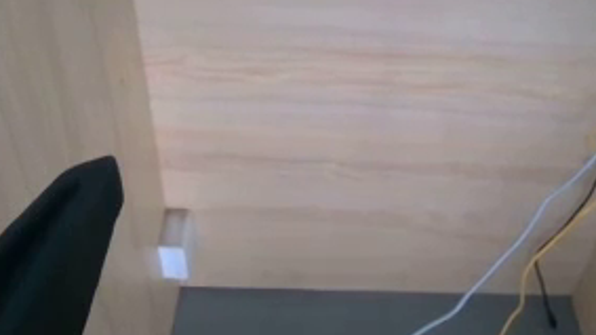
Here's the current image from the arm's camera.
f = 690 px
The surface at (274, 314) has a depth from the camera of 1241 millimetres.
Looking through the camera, the surface at (479, 196) is about 1120 millimetres away.
When the surface at (161, 13) and the surface at (363, 262) are compared by camera distance, the farther is the surface at (363, 262).
